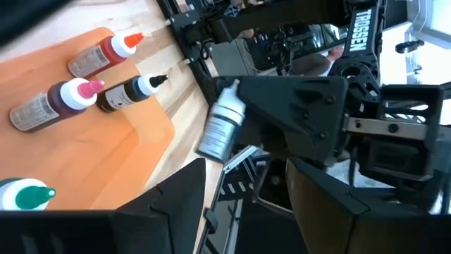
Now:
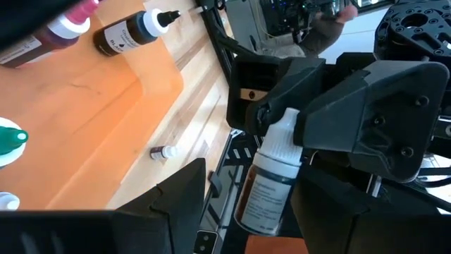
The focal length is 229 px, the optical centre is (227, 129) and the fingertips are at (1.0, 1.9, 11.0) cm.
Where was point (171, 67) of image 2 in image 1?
[163, 116]
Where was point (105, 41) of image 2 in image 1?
[106, 102]
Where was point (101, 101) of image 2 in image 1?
[103, 152]
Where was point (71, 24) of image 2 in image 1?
[82, 99]
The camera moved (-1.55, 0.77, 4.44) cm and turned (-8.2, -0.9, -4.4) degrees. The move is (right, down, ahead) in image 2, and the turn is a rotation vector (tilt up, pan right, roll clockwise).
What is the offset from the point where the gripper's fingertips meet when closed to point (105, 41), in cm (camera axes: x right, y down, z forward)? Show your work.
Match in image 1: (106, 102)
Lens distortion: small
With the camera's turn undone = (106, 102) rotated by (8.2, 0.9, 4.4) degrees = (111, 59)
Disparity in y = 59 − 41 = 18 px
Pixels from centre = 59 − 129 = -70 px
Depth = (focal length × move down − pixels from centre × move ahead) ÷ disparity = (229 × 0.77 − (-70) × 4.44) ÷ 18 = (176.33 − (-310.8)) ÷ 18 = 487.13 ÷ 18 = 27.1 cm
Right of the camera ≈ -14.6 cm
Down from the camera ≈ -10.5 cm
From the fingertips = (right, down, depth) − fingertips = (-14.6, -10.5, 27.1) − (1.0, 1.9, 11.0) = (-15.6, -12.4, 16.1) cm
If I closed now, would that point be between the fingertips? no
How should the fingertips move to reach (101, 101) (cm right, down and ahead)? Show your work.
Match in image 1: (103, 152)
Lens distortion: small
With the camera's turn undone = (103, 152) rotated by (8.2, 0.9, 4.4) degrees = (108, 110)
Disparity in y = 110 − 101 = 9 px, too small to triangulate
Depth ≈ 28.9 cm
Right of the camera = (x − centre x) × depth ÷ focal length = (101 − 227) × 28.9 ÷ 229 = -15.9 cm
Down from the camera = (y − centre y) × depth ÷ focal length = (101 − 129) × 28.9 ÷ 229 = -3.5 cm
From the fingertips = (right, down, depth) − fingertips = (-15.9, -3.5, 28.9) − (1.0, 1.9, 11.0) = (-16.9, -5.4, 17.9) cm
If I closed now, would that point be between the fingertips? no
